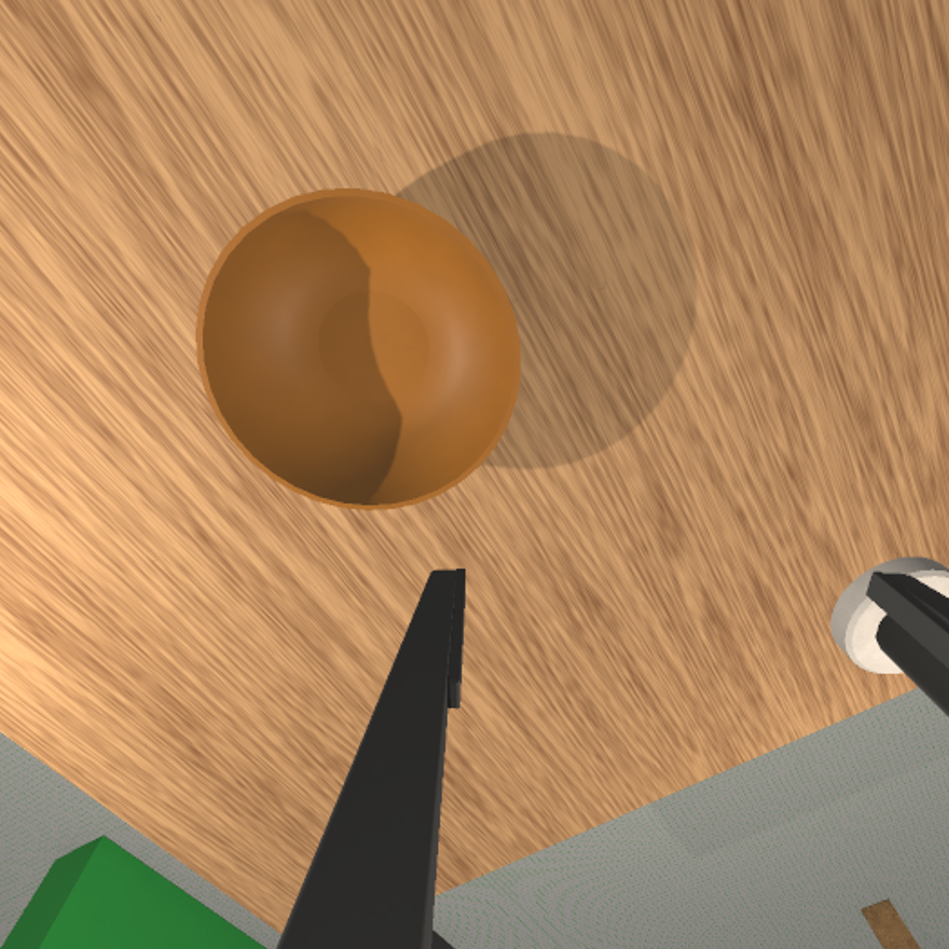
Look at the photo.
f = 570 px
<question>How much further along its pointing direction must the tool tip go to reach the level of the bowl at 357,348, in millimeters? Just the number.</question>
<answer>210</answer>
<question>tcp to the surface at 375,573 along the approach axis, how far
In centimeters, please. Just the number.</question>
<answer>22.0</answer>
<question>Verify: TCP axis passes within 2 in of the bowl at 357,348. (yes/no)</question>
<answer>no</answer>
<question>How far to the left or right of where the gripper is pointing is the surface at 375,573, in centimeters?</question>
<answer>11.1 left</answer>
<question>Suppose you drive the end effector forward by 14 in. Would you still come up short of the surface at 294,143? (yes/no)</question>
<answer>no</answer>
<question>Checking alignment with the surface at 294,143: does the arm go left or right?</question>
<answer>left</answer>
